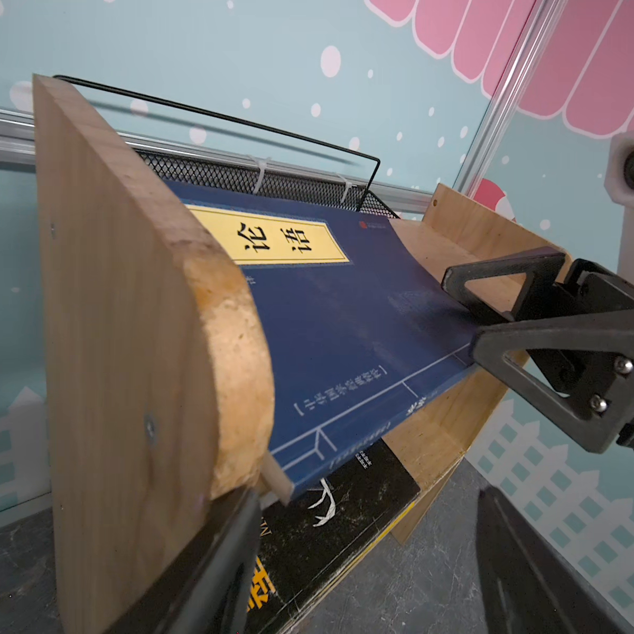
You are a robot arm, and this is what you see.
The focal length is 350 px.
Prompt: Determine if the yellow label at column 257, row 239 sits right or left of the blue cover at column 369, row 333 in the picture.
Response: left

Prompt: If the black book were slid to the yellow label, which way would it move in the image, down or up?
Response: up

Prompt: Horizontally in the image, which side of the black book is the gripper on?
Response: right

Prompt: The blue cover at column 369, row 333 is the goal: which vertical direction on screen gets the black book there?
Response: up

